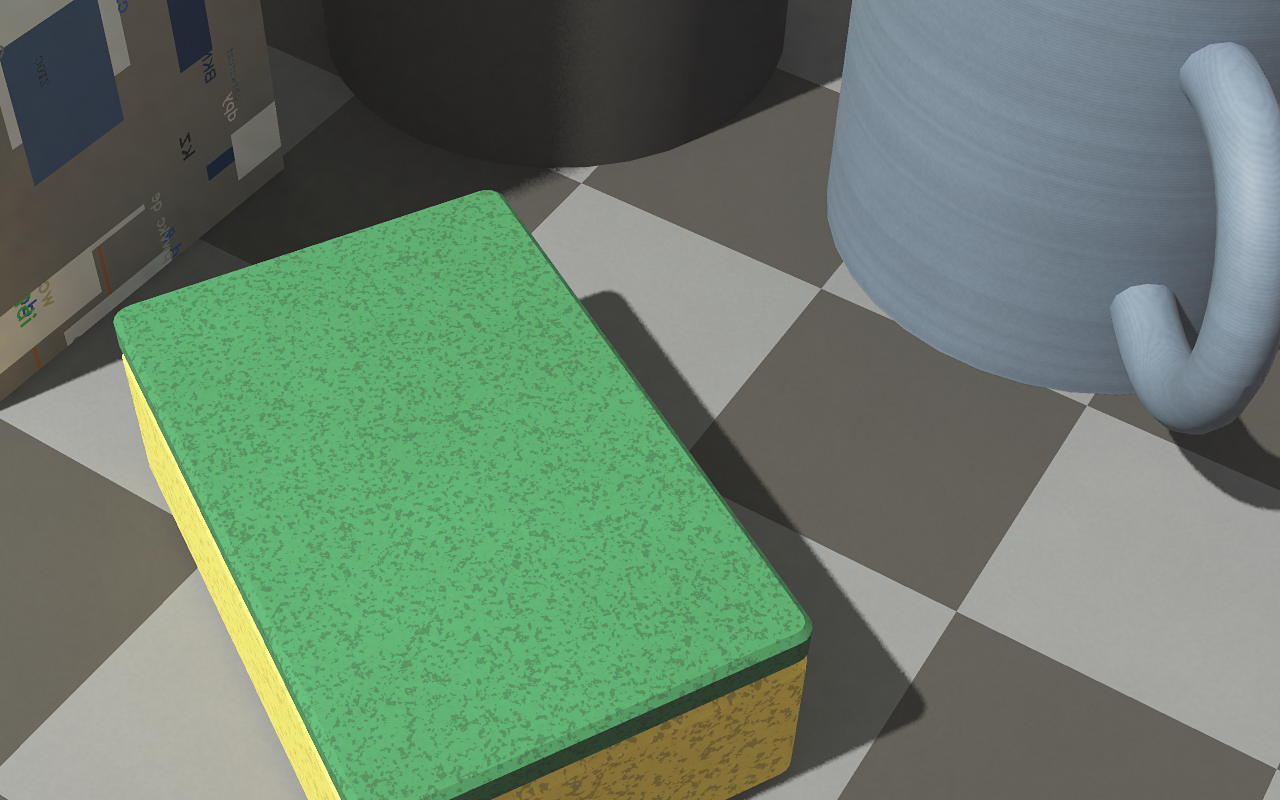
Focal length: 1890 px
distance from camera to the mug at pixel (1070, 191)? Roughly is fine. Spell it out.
twenty-seven centimetres

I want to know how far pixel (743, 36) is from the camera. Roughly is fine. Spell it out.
thirty-three centimetres

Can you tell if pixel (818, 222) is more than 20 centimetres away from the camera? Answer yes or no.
yes

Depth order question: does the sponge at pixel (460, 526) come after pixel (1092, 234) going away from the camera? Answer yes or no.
no

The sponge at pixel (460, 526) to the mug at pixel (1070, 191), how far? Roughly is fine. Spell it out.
ten centimetres

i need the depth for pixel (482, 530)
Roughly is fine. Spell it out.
twenty-four centimetres

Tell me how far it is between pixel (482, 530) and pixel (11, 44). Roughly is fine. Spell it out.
ten centimetres

